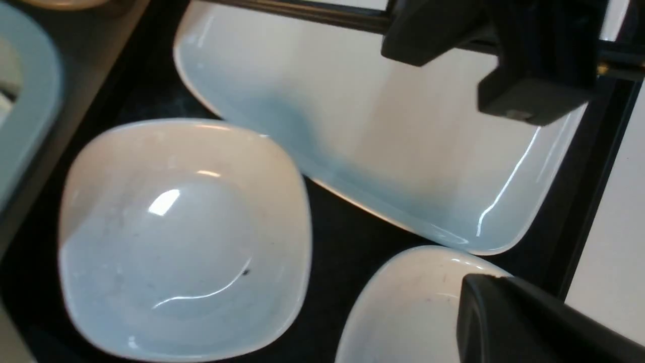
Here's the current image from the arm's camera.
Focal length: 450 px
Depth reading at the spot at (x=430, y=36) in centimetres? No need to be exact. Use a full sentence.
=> The photo places the spot at (x=430, y=36) at a depth of 16cm.
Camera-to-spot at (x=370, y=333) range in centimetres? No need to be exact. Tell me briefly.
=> From the lens, the spot at (x=370, y=333) is about 27cm away.
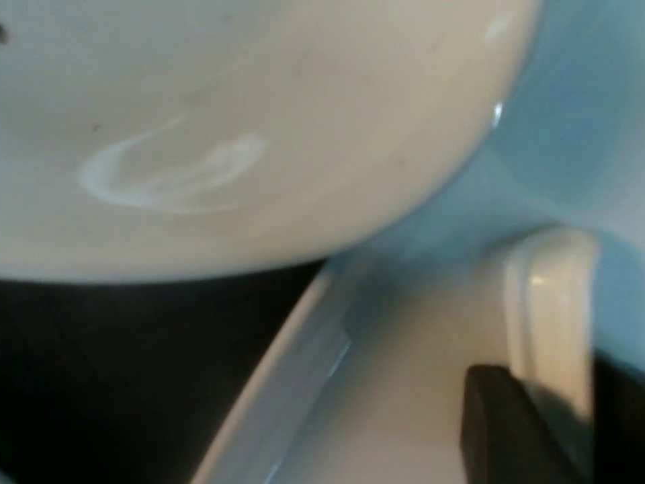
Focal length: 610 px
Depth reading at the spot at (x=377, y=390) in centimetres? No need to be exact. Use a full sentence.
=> The photo places the spot at (x=377, y=390) at a depth of 12cm.
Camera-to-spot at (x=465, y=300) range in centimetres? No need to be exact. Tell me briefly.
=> From the lens, the spot at (x=465, y=300) is about 11cm away.
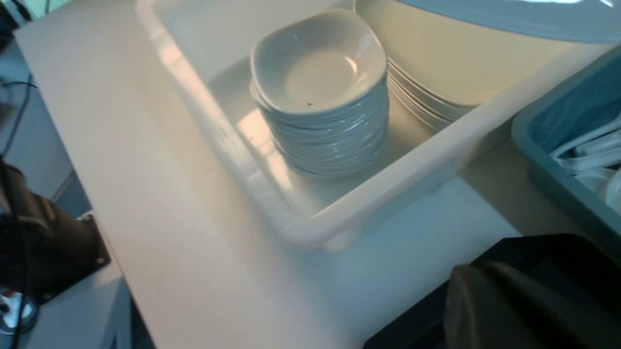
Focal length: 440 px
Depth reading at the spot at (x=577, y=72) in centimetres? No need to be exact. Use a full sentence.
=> The photo places the spot at (x=577, y=72) at a depth of 41cm.
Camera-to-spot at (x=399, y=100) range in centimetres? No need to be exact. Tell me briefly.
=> From the lens, the spot at (x=399, y=100) is about 56cm away.
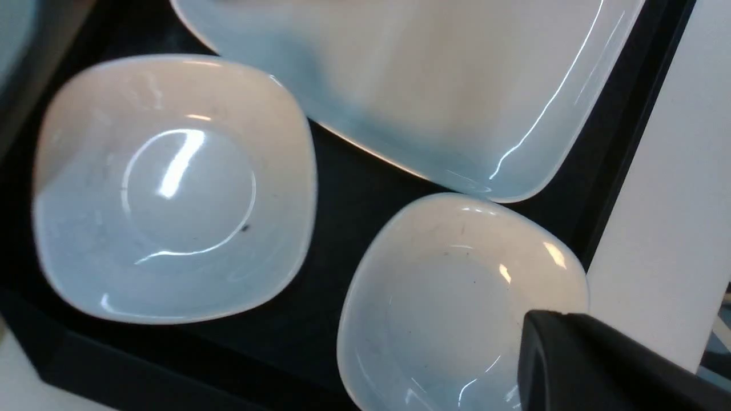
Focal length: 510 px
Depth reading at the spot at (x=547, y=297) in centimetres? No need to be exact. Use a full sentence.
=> The photo places the spot at (x=547, y=297) at a depth of 28cm.
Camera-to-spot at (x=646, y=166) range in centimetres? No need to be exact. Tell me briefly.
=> From the lens, the spot at (x=646, y=166) is about 31cm away.
